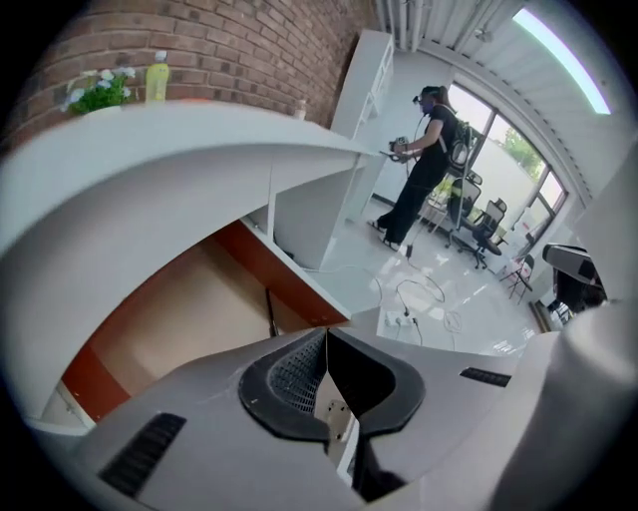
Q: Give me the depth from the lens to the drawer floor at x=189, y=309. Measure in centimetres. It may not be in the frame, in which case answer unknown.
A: 16.9
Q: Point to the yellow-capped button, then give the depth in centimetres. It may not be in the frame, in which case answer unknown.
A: unknown
